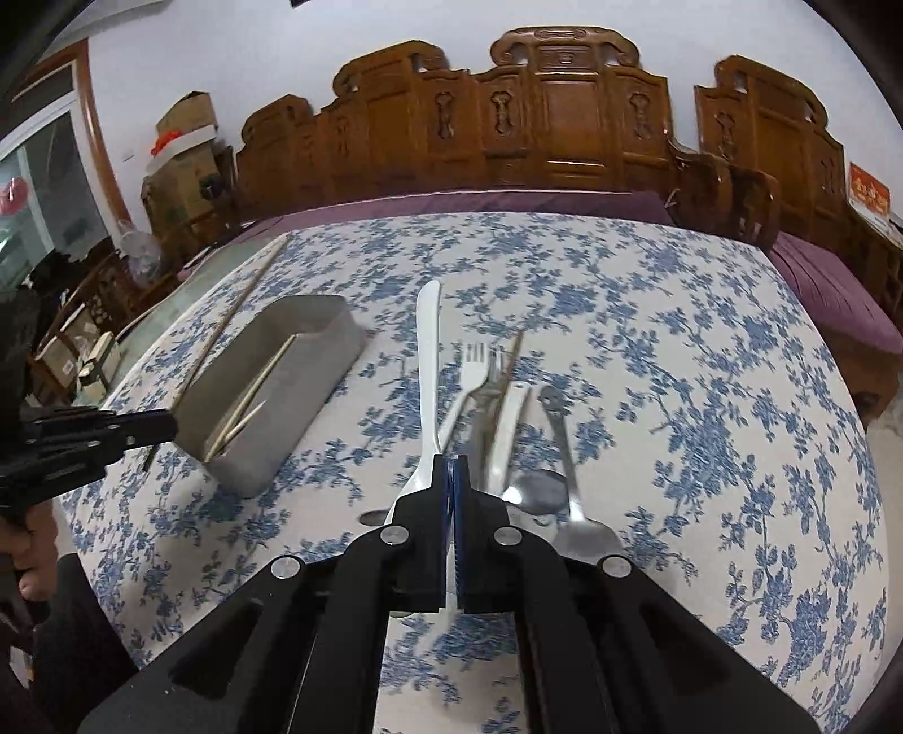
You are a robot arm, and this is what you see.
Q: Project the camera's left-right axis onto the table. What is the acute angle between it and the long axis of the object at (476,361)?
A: 78 degrees.
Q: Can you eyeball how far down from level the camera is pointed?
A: 42 degrees.
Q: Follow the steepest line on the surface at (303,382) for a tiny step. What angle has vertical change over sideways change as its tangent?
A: 89 degrees.
